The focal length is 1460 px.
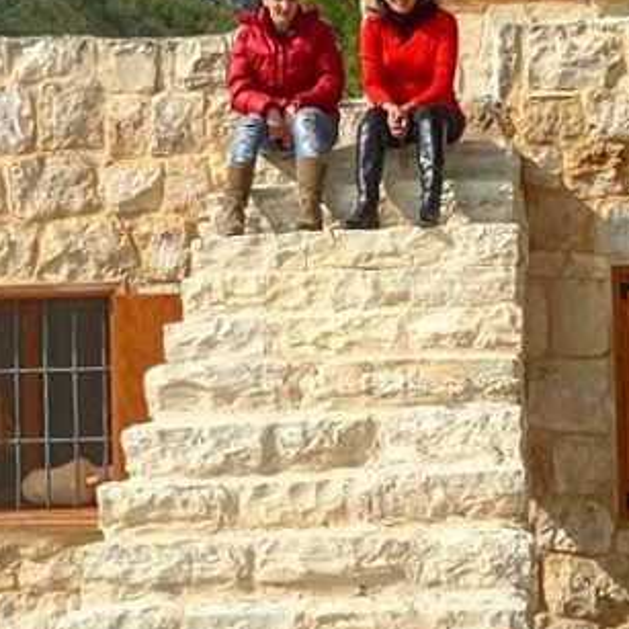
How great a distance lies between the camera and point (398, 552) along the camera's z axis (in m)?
3.98

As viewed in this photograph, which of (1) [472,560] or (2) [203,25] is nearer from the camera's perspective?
(1) [472,560]

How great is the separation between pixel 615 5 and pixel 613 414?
3.61m

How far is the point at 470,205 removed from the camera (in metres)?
5.47

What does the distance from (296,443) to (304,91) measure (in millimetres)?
2004

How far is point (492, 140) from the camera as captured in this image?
597 cm

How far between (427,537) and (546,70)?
8.58 feet

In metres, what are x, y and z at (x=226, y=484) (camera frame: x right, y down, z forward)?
(-0.25, 0.49, 4.26)

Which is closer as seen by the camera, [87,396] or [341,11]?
[87,396]

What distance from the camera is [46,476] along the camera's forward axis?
6750 mm

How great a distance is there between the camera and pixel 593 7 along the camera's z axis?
881cm

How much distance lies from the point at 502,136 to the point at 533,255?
20.0 inches

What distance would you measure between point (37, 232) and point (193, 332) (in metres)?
1.82

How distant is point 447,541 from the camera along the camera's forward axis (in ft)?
13.0

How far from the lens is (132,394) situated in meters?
6.30

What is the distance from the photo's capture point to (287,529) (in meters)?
4.17

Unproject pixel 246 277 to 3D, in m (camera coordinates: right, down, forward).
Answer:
(-0.23, -0.13, 5.13)

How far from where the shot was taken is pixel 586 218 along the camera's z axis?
5.98 m

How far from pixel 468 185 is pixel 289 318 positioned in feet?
3.51

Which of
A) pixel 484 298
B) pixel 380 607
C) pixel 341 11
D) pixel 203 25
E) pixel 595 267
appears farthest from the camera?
pixel 203 25

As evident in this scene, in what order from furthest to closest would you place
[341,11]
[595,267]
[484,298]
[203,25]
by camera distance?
[203,25], [341,11], [595,267], [484,298]

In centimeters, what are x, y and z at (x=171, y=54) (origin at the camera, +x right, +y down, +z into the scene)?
(-62, -113, 635)

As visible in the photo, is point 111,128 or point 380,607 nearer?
point 380,607
